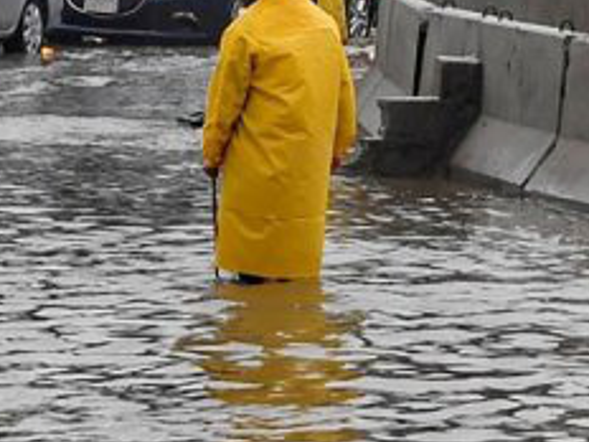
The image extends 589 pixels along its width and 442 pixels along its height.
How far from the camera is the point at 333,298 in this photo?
15.4m

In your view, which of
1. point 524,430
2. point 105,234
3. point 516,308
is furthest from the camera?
point 105,234

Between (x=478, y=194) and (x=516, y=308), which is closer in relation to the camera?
(x=516, y=308)

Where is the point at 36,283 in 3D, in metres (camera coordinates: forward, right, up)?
(15.84, -1.04, -0.25)

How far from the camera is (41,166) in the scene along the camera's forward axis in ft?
71.9

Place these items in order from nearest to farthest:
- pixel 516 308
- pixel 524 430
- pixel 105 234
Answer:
1. pixel 524 430
2. pixel 516 308
3. pixel 105 234

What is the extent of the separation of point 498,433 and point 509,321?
9.73ft

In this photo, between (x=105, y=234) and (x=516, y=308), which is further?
(x=105, y=234)

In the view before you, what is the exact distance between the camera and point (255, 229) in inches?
604

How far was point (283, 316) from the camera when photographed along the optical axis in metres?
14.7

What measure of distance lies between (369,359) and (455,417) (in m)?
1.45

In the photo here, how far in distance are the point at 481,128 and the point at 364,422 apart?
9210mm

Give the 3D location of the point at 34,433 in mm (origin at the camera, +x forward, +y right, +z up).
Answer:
(11661, -771, -629)

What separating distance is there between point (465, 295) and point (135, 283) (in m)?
1.36

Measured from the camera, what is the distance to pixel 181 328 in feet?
47.0

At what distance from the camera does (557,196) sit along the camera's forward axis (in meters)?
19.4

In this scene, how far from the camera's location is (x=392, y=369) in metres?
13.3

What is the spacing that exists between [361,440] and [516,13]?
16805 mm

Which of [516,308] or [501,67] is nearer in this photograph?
[516,308]

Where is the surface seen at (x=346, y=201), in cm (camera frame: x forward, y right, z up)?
(1986, 26, 10)

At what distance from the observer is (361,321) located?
14673mm

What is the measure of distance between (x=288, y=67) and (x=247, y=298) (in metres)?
0.91

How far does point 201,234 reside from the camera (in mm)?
18063
